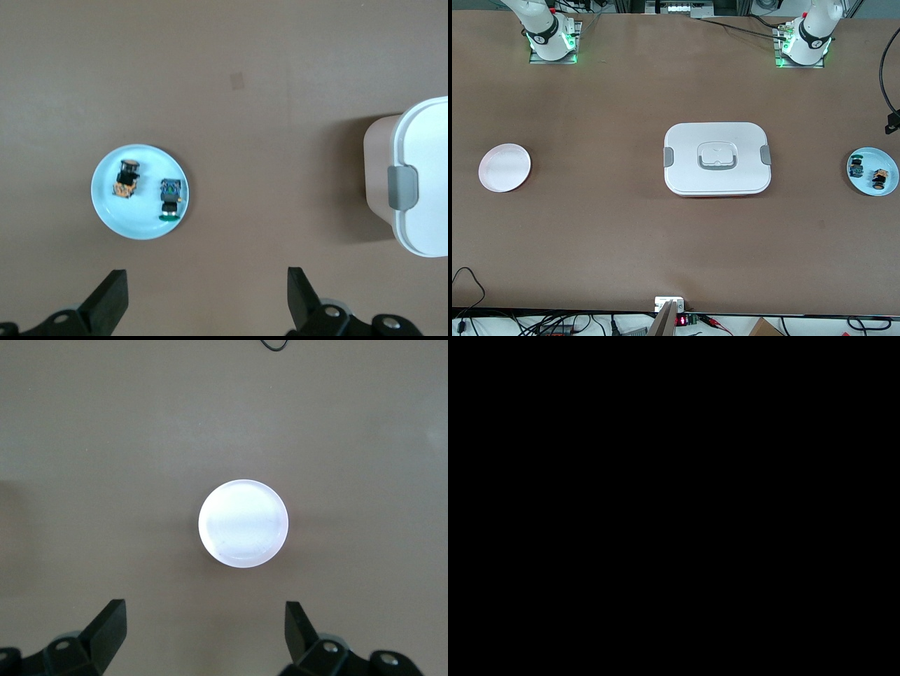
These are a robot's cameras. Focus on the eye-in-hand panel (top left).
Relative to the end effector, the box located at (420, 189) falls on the right.
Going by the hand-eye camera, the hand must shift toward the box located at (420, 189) up.
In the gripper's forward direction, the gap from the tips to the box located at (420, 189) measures 224 millimetres.
